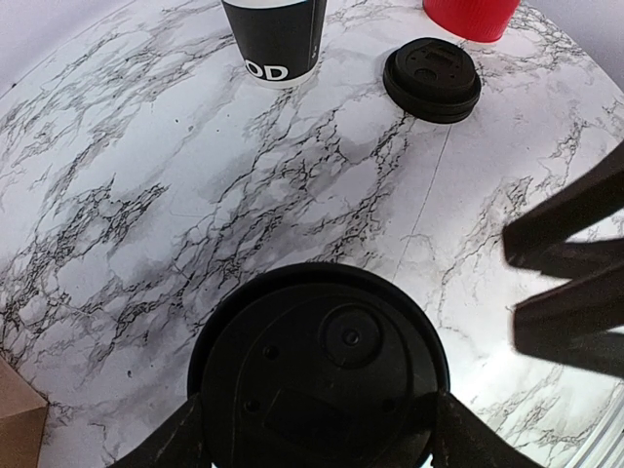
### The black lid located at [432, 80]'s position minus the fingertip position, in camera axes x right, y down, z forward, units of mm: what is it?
[94, -186, 147]

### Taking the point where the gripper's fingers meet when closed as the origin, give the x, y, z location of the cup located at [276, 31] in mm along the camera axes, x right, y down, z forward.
[-30, -198, 104]

